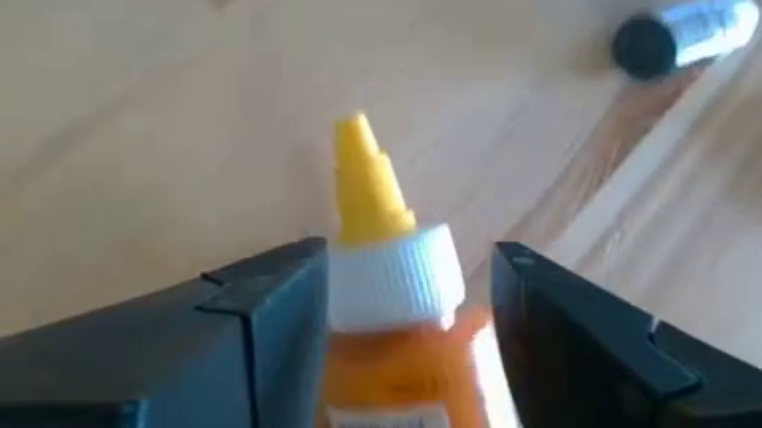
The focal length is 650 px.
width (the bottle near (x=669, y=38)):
0.016 m.
